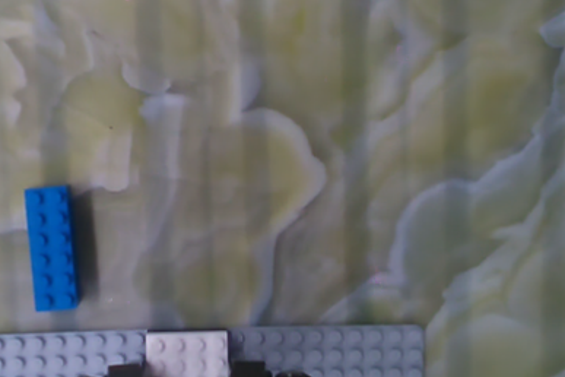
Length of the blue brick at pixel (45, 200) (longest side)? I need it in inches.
About 1.9 inches, I think.
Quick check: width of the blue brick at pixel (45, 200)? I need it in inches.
Maybe 0.6 inches.
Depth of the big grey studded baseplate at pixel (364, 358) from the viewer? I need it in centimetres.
26.9 centimetres from the camera.
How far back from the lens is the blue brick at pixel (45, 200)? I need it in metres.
0.253 metres from the camera.
